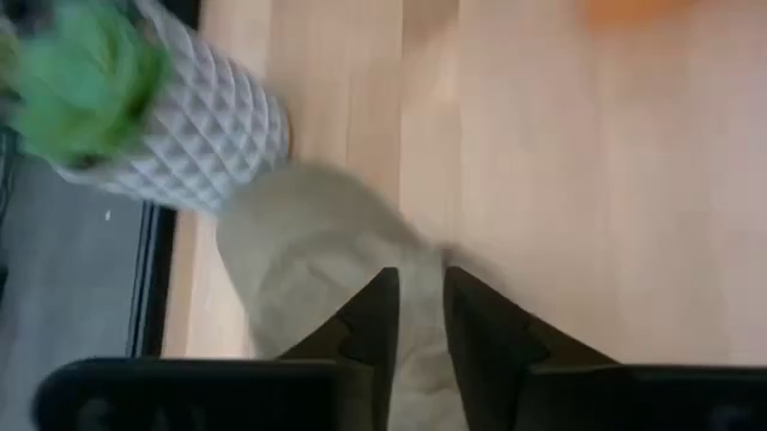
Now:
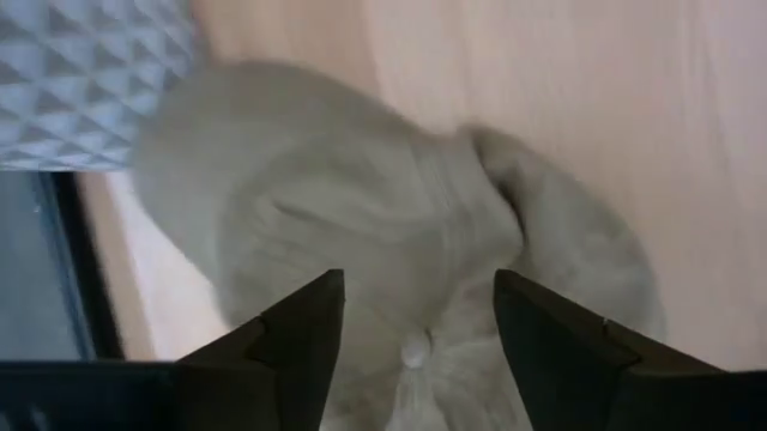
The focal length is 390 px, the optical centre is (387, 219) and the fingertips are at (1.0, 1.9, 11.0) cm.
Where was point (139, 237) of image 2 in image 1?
[204, 267]
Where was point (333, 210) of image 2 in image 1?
[342, 277]
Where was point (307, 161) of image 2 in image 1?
[335, 240]
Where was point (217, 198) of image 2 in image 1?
[271, 252]
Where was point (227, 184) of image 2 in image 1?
[280, 244]
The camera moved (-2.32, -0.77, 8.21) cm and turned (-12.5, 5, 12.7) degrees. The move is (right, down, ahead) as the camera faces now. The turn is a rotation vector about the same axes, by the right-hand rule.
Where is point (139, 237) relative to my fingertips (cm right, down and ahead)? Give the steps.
In image 1: (204, 267)
Lens distortion: small
Corrected for the turn = (204, 267) rotated by (12.5, -5, -12.7) degrees = (170, 227)
Shift in x = 170 - 139 = 31 px
Pixels from centre = 170 - 387 = -217 px
Depth = (focal length × move right - pixels from centre × move ahead) / shift = (390 × (-2.32) - (-217) × 8.21) / 31 = (-904.8 - (-1781.57)) / 31 = 876.77 / 31 = 28.3 cm
Right of the camera ≈ -18.2 cm
Down from the camera ≈ 1.3 cm
From the fingertips = (right, down, depth) - fingertips = (-18.2, 1.3, 28.3) - (1.0, 1.9, 11.0) = (-19.2, -0.6, 17.3) cm
Is that point where the fingertips would close? no
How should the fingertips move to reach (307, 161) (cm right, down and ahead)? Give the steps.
In image 1: (335, 240)
Lens distortion: small, but the parallax is too slight for a reliable depth
Depth by eye ≈ 18.3 cm
Right of the camera = (x - centre x) × depth / focal length = (307 - 387) × 18.3 / 390 = -3.8 cm
Down from the camera = (y - centre y) × depth / focal length = (161 - 219) × 18.3 / 390 = -2.7 cm
From the fingertips = (right, down, depth) - fingertips = (-3.8, -2.7, 18.3) - (1.0, 1.9, 11.0) = (-4.8, -4.6, 7.3) cm
Is that point where the fingertips would close? no
